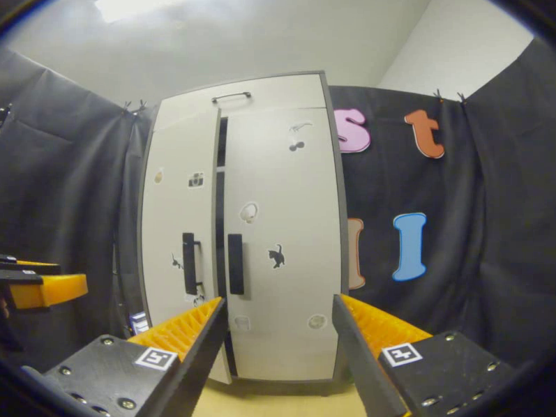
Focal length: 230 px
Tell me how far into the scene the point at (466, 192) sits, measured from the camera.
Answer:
73.9 centimetres.
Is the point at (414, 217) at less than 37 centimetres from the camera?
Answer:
Nope.
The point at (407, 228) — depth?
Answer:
77.9 centimetres.
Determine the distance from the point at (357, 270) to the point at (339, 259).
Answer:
43.0 centimetres.
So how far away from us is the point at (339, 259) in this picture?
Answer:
43.5 centimetres.
